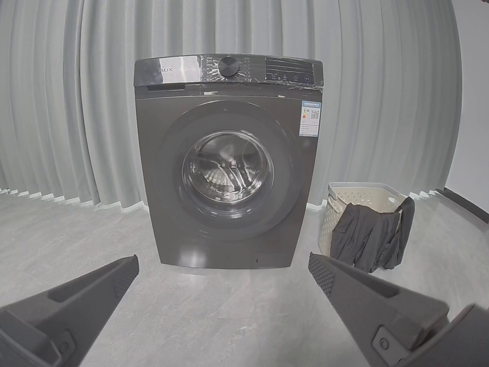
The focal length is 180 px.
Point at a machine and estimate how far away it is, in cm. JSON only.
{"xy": [230, 127], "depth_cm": 51.8}
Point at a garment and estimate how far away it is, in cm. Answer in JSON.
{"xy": [370, 238], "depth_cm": 55.2}
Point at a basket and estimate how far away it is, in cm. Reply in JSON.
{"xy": [379, 198], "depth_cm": 77.3}
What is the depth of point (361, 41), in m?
0.84
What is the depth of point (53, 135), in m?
1.06
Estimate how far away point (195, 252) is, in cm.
71.1
